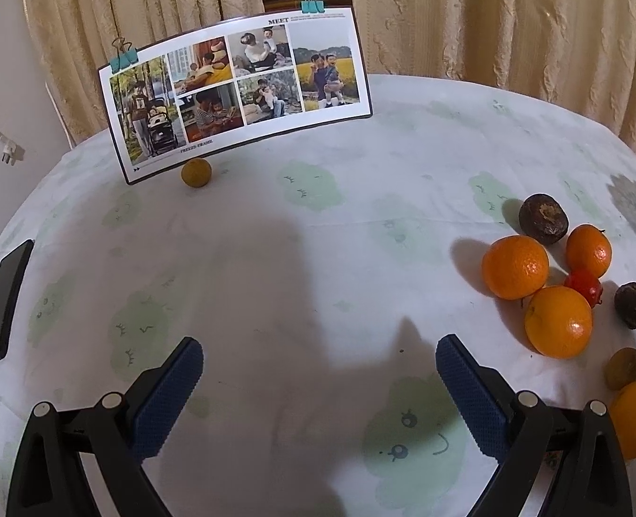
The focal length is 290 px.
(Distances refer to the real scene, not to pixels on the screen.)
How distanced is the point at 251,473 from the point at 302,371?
0.179 feet

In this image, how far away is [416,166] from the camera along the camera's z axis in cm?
23.2

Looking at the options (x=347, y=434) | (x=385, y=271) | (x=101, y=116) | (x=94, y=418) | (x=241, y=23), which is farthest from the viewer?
(x=101, y=116)

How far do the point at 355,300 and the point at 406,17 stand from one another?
62.3cm

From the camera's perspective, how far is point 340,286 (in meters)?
0.16

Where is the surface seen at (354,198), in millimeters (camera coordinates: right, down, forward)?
(26, -44, 208)

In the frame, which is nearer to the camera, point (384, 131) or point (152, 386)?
point (152, 386)

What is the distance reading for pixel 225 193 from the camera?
0.748 feet

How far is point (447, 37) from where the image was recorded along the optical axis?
0.41 meters

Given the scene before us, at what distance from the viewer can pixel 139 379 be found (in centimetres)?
7.3

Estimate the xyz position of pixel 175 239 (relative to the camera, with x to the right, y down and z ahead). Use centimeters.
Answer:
(-10.5, -1.4, 19.6)

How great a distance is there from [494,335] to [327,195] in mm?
148

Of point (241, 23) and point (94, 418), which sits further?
point (241, 23)

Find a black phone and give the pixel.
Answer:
(4, 305)

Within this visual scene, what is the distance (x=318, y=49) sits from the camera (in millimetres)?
257

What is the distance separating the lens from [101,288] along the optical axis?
170 mm

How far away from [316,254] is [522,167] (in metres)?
0.23

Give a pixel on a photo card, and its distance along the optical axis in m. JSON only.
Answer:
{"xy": [237, 95], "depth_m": 0.260}

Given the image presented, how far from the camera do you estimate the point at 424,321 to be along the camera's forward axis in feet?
0.45
